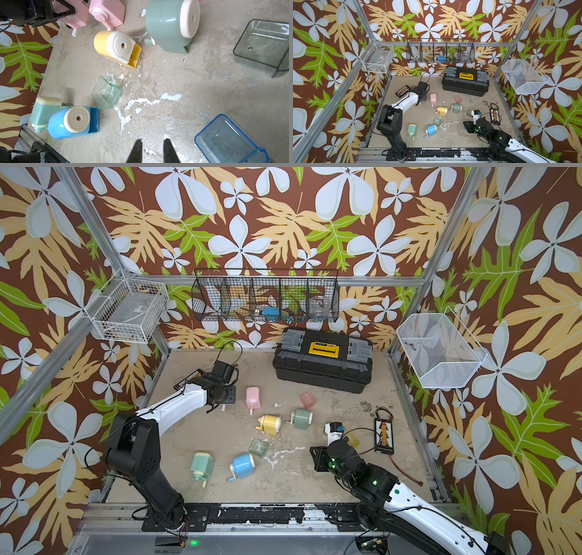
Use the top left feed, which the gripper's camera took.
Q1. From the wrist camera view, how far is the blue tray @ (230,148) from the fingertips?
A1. 12 centimetres.

